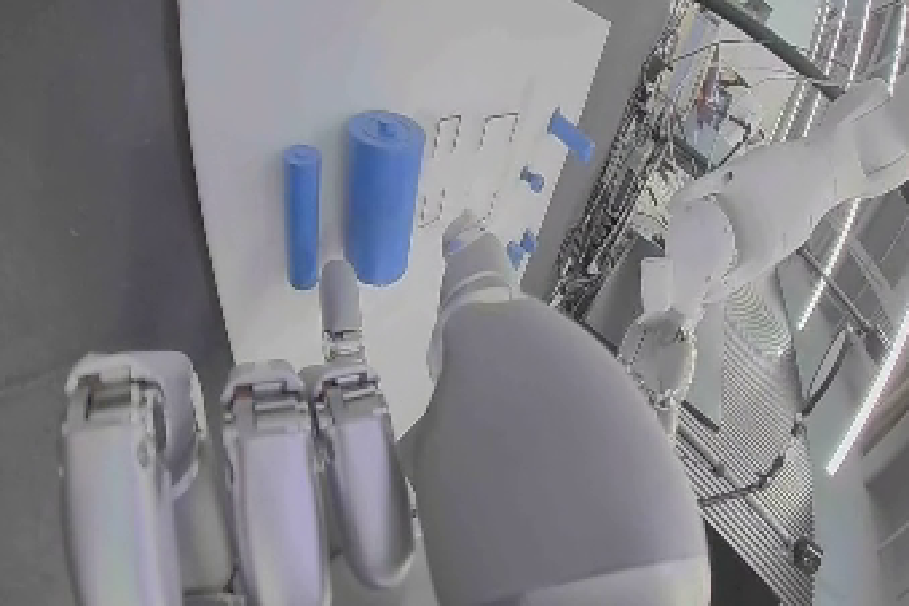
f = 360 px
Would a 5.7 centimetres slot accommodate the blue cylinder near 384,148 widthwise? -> yes
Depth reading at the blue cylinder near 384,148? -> 13.1 centimetres
